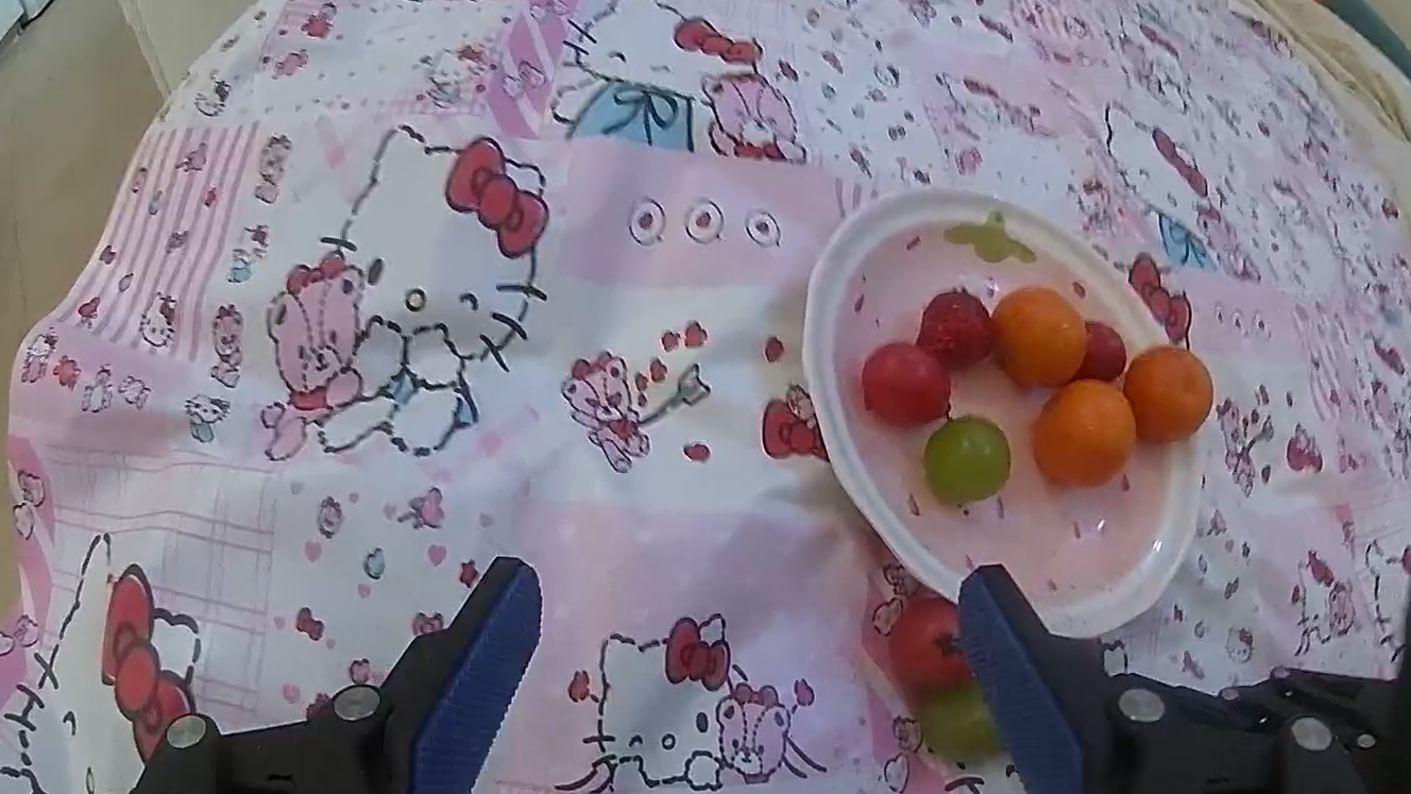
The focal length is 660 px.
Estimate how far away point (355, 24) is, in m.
0.215
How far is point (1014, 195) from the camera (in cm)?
29.8
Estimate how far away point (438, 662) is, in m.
0.080
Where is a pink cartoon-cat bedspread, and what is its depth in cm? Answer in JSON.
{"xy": [444, 280], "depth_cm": 20.2}
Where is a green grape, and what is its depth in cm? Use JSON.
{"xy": [969, 461], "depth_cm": 22.0}
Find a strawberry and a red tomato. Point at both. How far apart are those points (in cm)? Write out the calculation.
Strawberry: pixel (957, 333), depth: about 24.3 cm
Red tomato: pixel (922, 648), depth: about 18.1 cm
Offset in the image plane: about 10.4 cm
Depth offset = 24.3 - 18.1 = 6.2 cm
Distance = sqrt(offset in the image plane^2 + depth offset^2) = sqrt(10.4^2 + 6.2^2) = 12.1 cm
